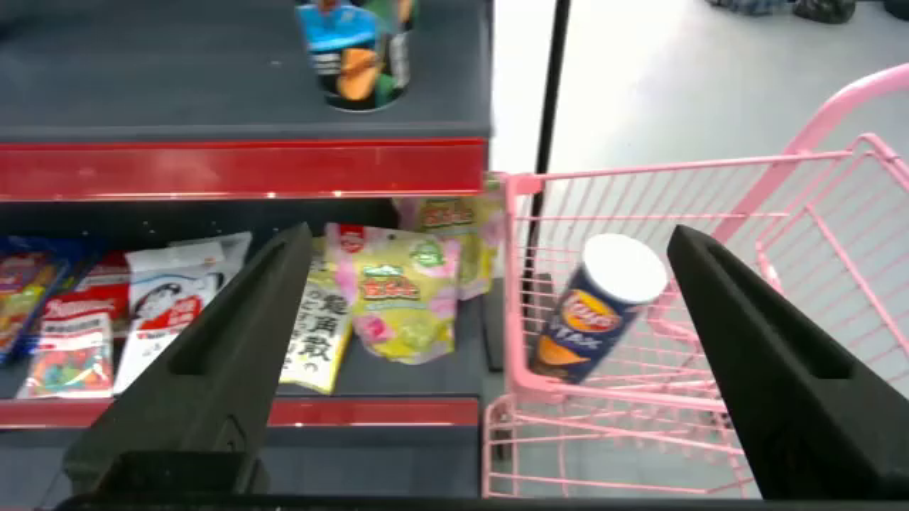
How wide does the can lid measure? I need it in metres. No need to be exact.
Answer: Maybe 0.07m.
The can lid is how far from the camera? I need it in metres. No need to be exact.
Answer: That's 0.40m.
